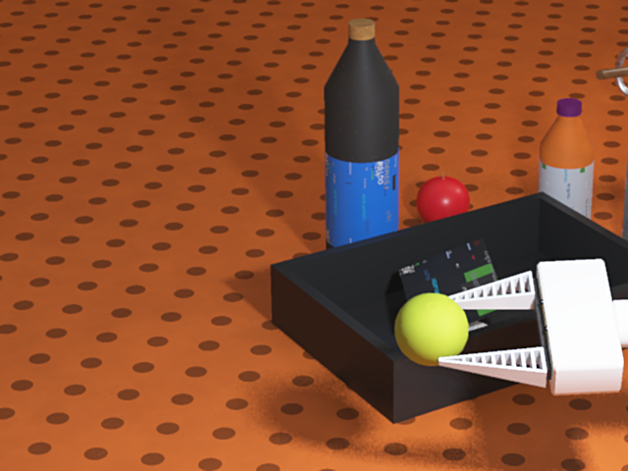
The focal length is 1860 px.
Could you tell me how far apart the surface at (x=601, y=376) and the bottle located at (x=361, y=141) really are? Measure in feet. -> 1.8
Looking at this photo, what's the depth of the bottle located at (x=361, y=141)? Measure in feet. -> 7.0
Camera-to-surface at (x=338, y=44) range? Measure in feet. -> 9.8
